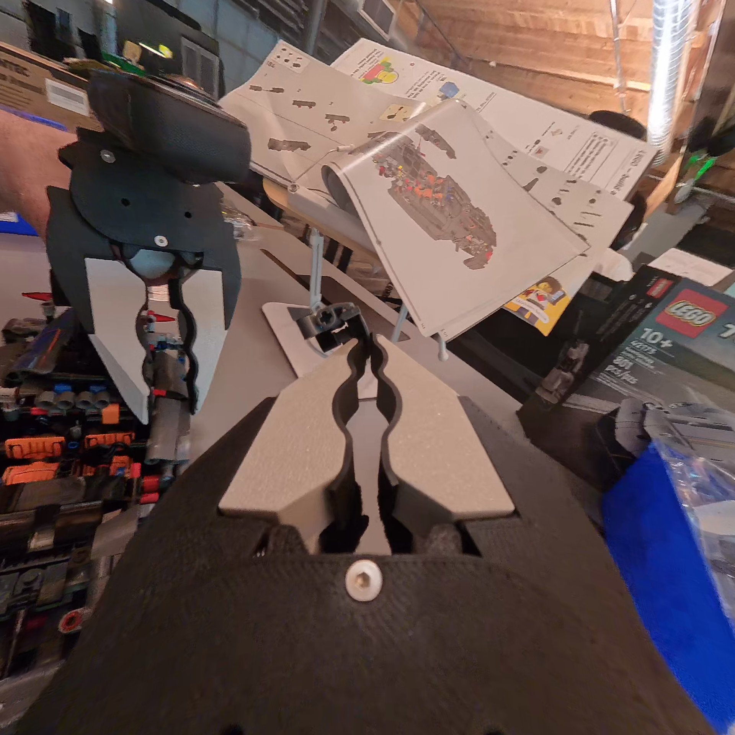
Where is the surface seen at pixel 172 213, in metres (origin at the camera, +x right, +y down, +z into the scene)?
(-0.114, -0.090, 0.180)

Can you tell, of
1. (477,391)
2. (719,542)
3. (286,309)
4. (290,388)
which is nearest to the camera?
(290,388)

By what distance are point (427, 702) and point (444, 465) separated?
41mm

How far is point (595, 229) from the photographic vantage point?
0.323 metres

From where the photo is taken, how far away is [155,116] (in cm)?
10.7

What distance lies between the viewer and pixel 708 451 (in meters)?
0.342

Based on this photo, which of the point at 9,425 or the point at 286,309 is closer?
the point at 9,425

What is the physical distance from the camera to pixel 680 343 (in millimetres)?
334

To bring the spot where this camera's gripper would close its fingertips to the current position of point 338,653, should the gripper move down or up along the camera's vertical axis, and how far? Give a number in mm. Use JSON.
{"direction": "down", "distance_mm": 54}

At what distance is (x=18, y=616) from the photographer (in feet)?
0.406

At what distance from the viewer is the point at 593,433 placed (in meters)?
0.401

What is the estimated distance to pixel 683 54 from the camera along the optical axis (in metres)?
2.650

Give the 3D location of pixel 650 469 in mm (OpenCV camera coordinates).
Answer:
(302, 109, 329)

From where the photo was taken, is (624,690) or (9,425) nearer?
(624,690)

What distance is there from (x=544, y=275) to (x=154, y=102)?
32.0cm

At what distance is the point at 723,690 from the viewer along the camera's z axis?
155mm

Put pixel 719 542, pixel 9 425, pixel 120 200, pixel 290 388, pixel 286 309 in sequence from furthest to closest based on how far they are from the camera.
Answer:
1. pixel 286 309
2. pixel 719 542
3. pixel 9 425
4. pixel 120 200
5. pixel 290 388

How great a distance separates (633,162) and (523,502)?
47.0cm

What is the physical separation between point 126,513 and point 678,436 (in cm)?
51.7

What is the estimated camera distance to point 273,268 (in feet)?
2.014

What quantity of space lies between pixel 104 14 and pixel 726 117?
26.303ft

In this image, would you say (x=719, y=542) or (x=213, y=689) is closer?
(x=213, y=689)

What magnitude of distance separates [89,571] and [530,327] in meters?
1.198

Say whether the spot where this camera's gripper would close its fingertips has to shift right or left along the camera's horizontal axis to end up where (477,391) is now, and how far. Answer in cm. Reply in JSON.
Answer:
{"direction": "right", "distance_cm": 18.5}

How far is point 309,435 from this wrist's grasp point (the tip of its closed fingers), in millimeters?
80

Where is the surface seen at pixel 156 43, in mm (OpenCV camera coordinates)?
(-2974, -4579, 4352)

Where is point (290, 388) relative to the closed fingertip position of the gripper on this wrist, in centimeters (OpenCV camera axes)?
(-2.5, 2.2, -5.5)
